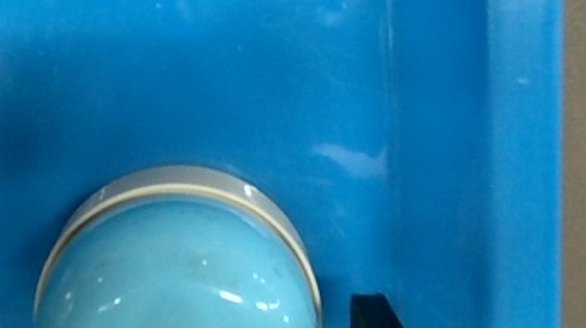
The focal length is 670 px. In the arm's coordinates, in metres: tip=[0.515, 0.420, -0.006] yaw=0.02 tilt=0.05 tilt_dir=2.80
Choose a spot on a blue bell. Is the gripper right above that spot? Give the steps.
Blue bell: pixel (174, 315)
Spot straight below the gripper: (154, 308)
Gap right in the picture ≈ 0.007 m
Gap up in the picture ≈ 0.017 m
Picture right, in the arm's axes = (cos(yaw), sin(yaw)) = (cos(0.02), sin(0.02)) = (1.000, 0.020)
Picture up, in the arm's axes = (-sin(yaw), cos(yaw)) = (-0.020, 1.000)
Move = gap right * picture right + gap up * picture up = 0.007 * (1.000, 0.020) + 0.017 * (-0.020, 1.000) = (0.007, 0.017) m
New position = tip + move = (0.515, 0.420) + (0.007, 0.017) = (0.522, 0.437) m
Length of the move = sqrt(0.007^2 + 0.017^2) = 0.018 m
Lined up (within 0.02 m)? 0.018 < 0.02, so yes
